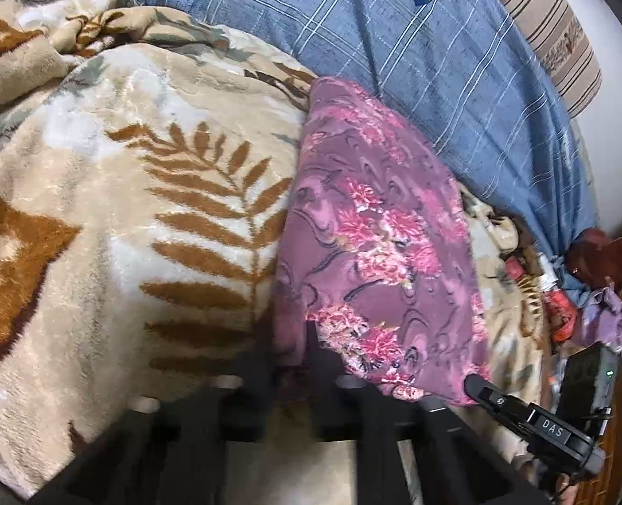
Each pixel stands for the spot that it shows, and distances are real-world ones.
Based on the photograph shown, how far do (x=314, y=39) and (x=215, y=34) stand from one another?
0.575 ft

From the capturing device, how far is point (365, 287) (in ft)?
0.412

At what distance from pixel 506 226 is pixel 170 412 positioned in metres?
0.632

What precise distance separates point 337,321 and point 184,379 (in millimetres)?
68

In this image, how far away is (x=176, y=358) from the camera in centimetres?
9.4

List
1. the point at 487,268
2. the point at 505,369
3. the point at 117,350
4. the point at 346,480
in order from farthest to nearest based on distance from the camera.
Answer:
1. the point at 487,268
2. the point at 505,369
3. the point at 346,480
4. the point at 117,350

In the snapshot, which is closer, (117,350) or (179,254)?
(117,350)

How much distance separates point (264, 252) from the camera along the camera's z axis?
14.0 centimetres

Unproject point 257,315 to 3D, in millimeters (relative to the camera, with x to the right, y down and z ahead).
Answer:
(-25, 29, 123)

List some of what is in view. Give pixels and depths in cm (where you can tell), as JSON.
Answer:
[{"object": "striped pillow", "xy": [554, 44]}, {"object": "blue plaid pillow", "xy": [435, 80], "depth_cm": 37.9}, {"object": "beige leaf-print blanket", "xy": [125, 190], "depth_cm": 11.0}, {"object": "folded purple floral cloth", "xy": [368, 244], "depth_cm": 13.8}]

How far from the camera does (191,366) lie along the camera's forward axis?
96 mm

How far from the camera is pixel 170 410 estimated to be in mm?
61

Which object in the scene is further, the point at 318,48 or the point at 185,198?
the point at 318,48

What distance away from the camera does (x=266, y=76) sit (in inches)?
9.65

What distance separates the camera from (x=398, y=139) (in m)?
0.227

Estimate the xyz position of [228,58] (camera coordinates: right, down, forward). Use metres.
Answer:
(-0.085, -0.211, 0.230)

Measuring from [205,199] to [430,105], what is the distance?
1.484ft

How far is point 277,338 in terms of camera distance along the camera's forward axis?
10.4 centimetres
